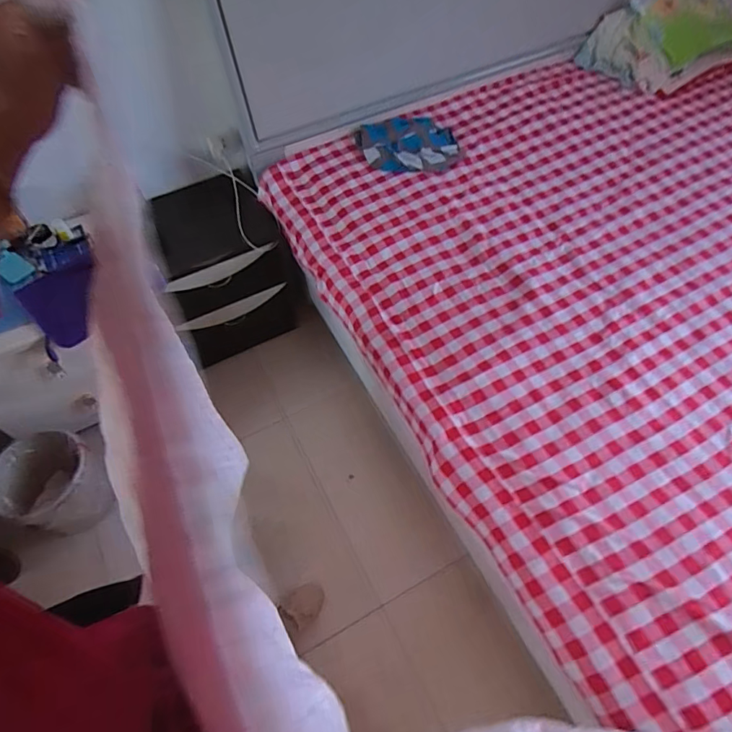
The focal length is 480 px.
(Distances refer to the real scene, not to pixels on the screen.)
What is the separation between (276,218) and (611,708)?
1225 millimetres

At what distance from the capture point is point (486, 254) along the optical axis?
1.142m

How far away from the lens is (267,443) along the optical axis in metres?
1.445

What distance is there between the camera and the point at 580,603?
29.68 inches

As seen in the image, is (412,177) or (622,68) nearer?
(412,177)

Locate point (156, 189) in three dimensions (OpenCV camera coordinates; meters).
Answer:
(-0.592, -0.498, 1.369)

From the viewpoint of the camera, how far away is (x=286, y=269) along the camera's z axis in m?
1.365

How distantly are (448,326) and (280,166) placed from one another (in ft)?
2.176

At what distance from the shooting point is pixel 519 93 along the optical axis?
142.7cm

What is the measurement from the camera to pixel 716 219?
1.153m

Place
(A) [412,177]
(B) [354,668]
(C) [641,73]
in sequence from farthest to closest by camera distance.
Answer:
(C) [641,73], (A) [412,177], (B) [354,668]

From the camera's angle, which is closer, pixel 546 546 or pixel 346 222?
pixel 546 546

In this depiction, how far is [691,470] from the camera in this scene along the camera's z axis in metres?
0.840

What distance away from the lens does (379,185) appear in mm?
1266

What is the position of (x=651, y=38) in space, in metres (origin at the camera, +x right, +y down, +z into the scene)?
(0.807, -0.925, 1.370)

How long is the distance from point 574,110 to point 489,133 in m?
0.267

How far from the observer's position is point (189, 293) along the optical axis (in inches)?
51.06

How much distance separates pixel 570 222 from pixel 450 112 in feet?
1.723

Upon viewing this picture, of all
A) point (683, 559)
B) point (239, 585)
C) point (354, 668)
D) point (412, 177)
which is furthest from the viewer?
point (412, 177)

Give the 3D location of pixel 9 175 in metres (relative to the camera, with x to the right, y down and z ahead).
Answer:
(-0.283, -0.151, 0.386)

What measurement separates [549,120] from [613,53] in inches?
13.98

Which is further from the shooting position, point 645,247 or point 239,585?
point 645,247

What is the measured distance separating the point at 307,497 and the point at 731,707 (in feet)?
3.175
